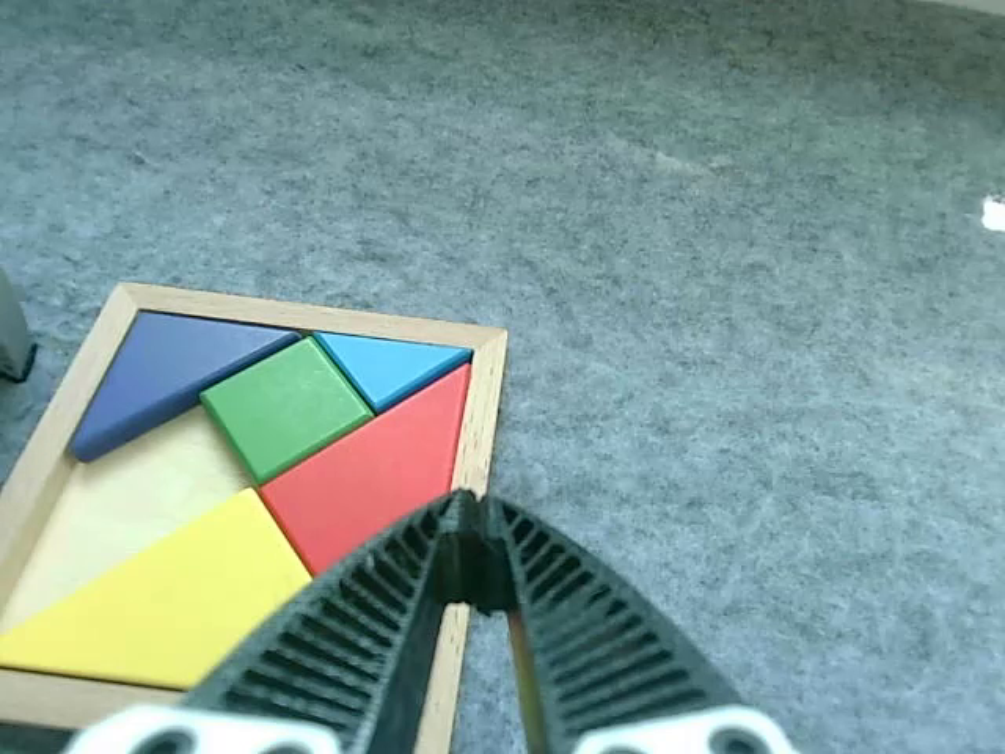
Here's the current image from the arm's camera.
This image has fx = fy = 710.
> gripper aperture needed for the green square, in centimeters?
3.4 cm
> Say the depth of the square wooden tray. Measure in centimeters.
15.1 cm
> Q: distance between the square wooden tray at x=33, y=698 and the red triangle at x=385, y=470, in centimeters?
8.9 cm
